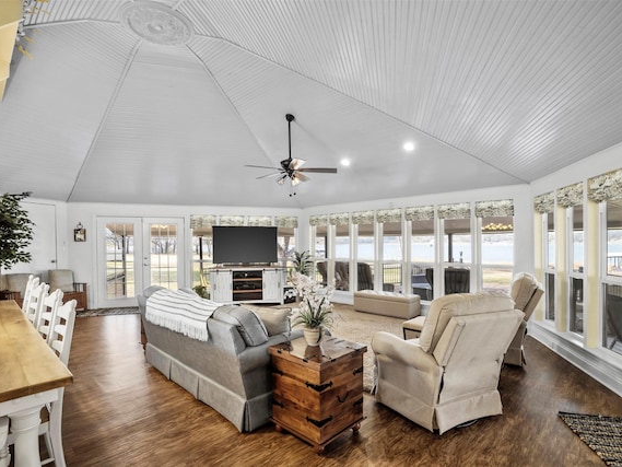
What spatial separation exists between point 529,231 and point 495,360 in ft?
11.2

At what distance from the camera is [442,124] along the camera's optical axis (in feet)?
13.7

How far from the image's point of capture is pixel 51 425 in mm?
2082

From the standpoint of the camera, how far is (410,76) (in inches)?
130

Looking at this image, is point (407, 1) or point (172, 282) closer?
point (407, 1)

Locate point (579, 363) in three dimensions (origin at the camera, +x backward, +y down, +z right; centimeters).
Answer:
(-380, 152, 315)

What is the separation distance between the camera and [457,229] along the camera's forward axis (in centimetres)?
643

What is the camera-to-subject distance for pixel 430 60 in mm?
2953

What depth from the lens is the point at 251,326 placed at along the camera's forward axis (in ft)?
8.93

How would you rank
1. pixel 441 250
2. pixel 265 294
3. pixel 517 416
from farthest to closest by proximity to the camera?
pixel 265 294 → pixel 441 250 → pixel 517 416

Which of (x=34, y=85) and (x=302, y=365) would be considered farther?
(x=34, y=85)

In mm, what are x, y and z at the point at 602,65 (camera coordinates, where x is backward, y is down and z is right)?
(-2406, -1250, 2170)

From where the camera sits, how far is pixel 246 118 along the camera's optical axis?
5609 mm

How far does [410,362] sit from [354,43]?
2817mm

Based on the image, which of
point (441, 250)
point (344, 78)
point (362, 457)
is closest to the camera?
point (362, 457)

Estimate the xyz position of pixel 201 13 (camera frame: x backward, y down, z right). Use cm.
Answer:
(-329, -211, -104)

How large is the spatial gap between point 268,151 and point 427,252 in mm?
3791

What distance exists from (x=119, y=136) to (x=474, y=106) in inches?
214

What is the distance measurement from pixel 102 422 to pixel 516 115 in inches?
189

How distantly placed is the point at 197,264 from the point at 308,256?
107 inches

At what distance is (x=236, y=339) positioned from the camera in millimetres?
2608

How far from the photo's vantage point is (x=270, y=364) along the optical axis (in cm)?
272

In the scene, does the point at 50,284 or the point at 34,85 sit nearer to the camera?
the point at 34,85
